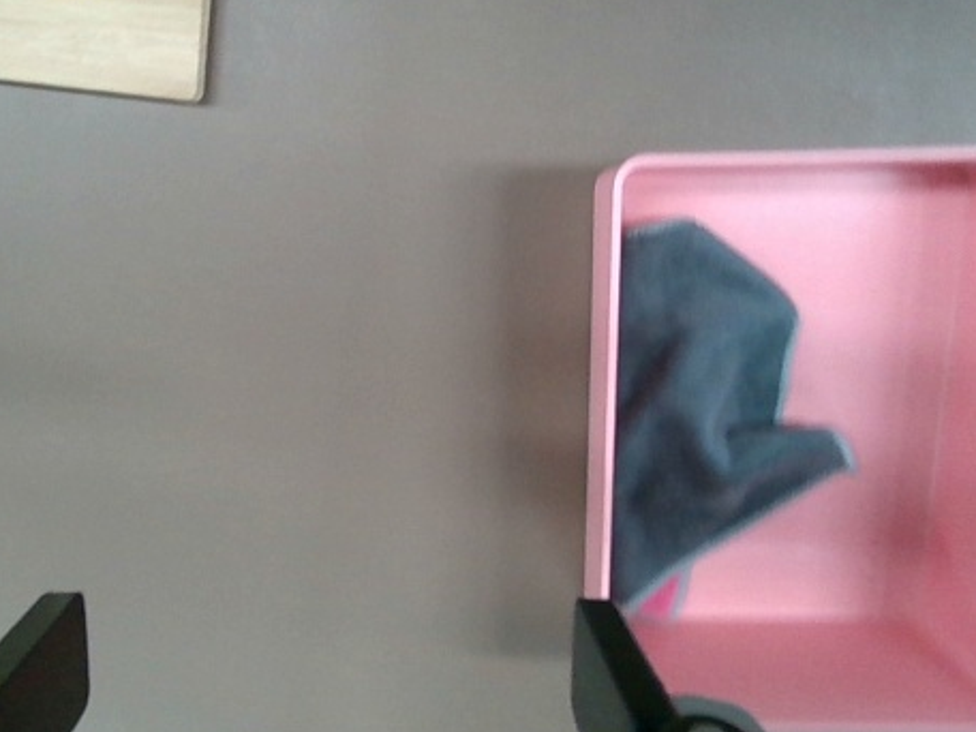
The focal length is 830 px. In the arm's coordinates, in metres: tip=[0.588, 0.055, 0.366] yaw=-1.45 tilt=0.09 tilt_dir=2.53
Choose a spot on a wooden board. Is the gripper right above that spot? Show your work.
Wooden board: at (127, 35)
Where the gripper would land: (405, 303)
Offset right in the image ≈ -0.163 m
Offset up in the image ≈ 0.163 m
Image right, in the arm's axes = (cos(yaw), sin(yaw)) = (cos(-1.45), sin(-1.45)) = (0.121, -0.993)
Image up, in the arm's axes = (-sin(yaw), cos(yaw)) = (0.993, 0.121)
Move = offset right · image right + offset up · image up = -0.163 · (0.121, -0.993) + 0.163 · (0.993, 0.121) = (0.142, 0.182) m
Goal = tip + move = (0.588, 0.055) + (0.142, 0.182) = (0.730, 0.237) m
Length of the move = √(0.142² + 0.182²) = 0.231 m
Lined up (within 0.02 m)? 0.231 ≥ 0.02, so no
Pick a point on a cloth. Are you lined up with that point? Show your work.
Cloth: at (709, 456)
Where the gripper would land: (405, 303)
Offset right in the image ≈ 0.186 m
Offset up in the image ≈ -0.091 m
Image right, in the arm's axes = (cos(yaw), sin(yaw)) = (cos(-1.45), sin(-1.45)) = (0.121, -0.993)
Image up, in the arm's axes = (-sin(yaw), cos(yaw)) = (0.993, 0.121)
Move = offset right · image right + offset up · image up = 0.186 · (0.121, -0.993) + (-0.091) · (0.993, 0.121) = (-0.068, -0.196) m
Goal = tip + move = (0.588, 0.055) + (-0.068, -0.196) = (0.520, -0.141) m
Length of the move = √((-0.068)² + (-0.196)²) = 0.207 m
Lined up (within 0.02 m)? 0.207 ≥ 0.02, so no
